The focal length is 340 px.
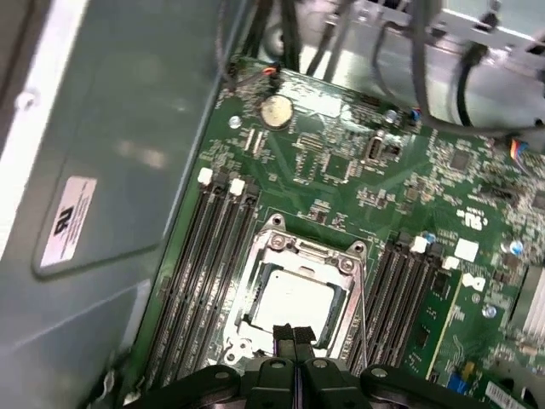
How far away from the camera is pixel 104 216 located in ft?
0.440

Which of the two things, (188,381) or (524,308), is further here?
(524,308)

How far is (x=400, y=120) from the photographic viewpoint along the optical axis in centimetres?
21.7

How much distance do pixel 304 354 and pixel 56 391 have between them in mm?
114

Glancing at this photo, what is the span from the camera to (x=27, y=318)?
4.24 inches

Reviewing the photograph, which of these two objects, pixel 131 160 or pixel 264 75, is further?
pixel 264 75

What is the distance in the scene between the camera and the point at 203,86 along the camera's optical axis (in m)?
0.198

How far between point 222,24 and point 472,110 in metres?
0.174

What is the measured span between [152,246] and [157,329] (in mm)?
58

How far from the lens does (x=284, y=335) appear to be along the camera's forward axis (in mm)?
145

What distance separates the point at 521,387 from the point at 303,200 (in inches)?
6.00

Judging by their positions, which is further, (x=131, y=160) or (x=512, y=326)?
(x=512, y=326)

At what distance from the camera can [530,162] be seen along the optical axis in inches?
8.48

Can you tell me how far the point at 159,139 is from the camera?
163mm

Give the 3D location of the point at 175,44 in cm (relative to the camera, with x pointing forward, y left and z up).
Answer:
(14.7, 4.3, 7.2)

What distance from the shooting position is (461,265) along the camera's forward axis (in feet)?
0.710

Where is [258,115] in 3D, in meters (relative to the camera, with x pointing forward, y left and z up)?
(0.218, 0.009, 0.061)

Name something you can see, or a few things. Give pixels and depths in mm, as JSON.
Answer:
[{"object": "cpu cover", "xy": [300, 253], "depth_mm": 213}, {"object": "lever", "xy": [362, 297], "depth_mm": 215}]
